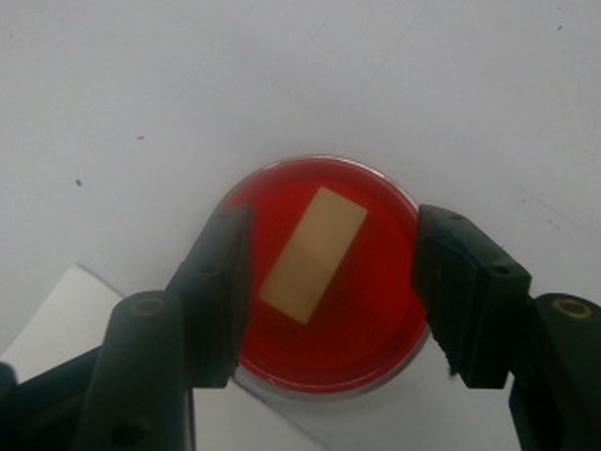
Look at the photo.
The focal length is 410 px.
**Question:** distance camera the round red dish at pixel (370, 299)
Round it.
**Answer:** about 0.13 meters

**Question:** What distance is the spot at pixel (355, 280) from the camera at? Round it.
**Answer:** about 0.13 meters

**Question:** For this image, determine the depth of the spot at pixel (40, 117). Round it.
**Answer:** about 0.16 meters

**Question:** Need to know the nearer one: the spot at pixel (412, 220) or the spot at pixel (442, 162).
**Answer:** the spot at pixel (412, 220)

